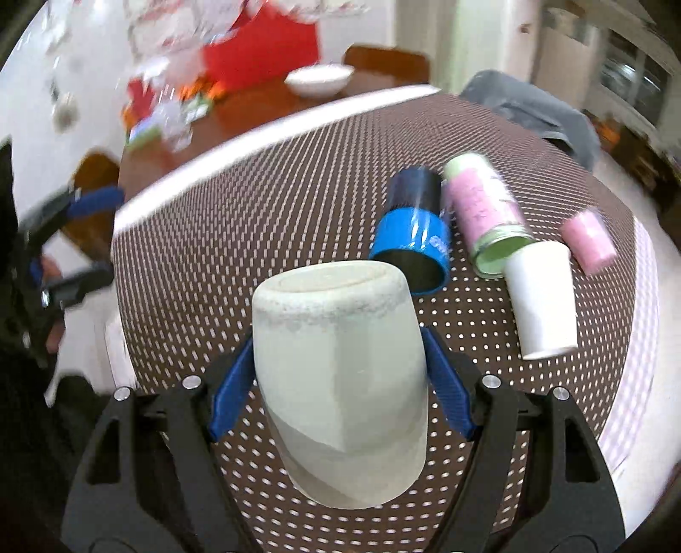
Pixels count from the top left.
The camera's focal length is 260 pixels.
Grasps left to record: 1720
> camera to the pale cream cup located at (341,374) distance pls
Roughly 78 mm.
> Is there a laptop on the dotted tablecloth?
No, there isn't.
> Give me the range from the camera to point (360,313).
Roughly 81 mm.
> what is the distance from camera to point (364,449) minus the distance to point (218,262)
Roughly -178 mm.
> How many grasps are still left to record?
There are 1720 grasps left to record.
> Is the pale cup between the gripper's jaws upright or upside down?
It is upside down, with its base facing up.
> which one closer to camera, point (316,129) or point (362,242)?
Point (362,242).
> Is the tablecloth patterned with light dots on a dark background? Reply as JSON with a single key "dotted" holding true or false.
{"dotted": true}
